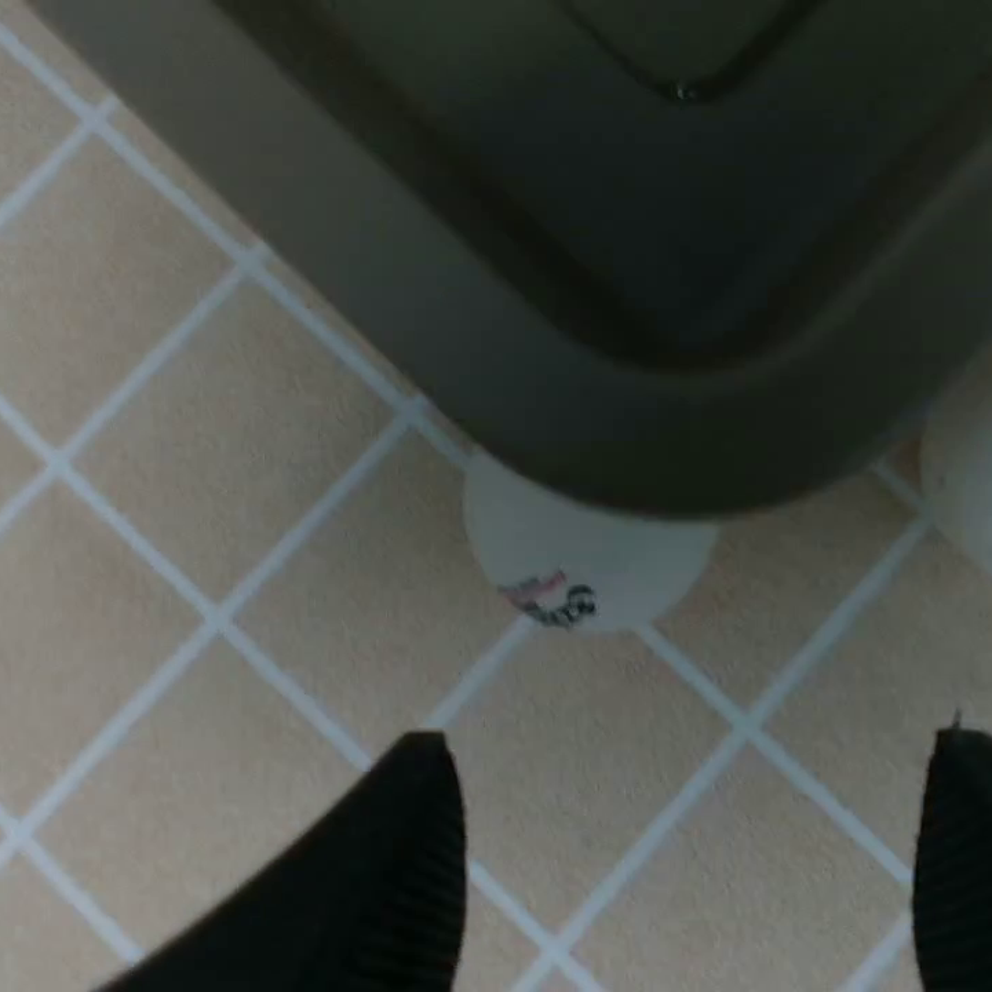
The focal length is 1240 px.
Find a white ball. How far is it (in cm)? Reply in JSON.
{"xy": [586, 566], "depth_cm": 21.7}
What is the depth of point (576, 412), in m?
0.132
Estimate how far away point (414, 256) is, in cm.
13.6
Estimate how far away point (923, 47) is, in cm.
22.9
